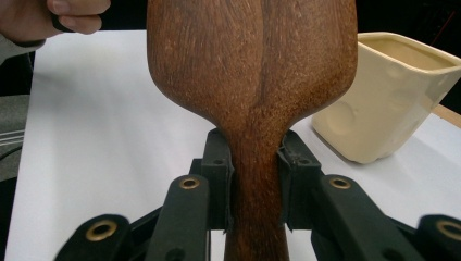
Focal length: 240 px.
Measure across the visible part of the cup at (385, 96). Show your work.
Actual size ≈ 13.2 cm
Edge pixels: (351, 159), (417, 41)
Apparent size = √((417 − 351)² + (159 − 41)²) = 135 px
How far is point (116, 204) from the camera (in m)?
0.181
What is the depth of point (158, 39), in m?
0.086
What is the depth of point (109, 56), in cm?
35.6
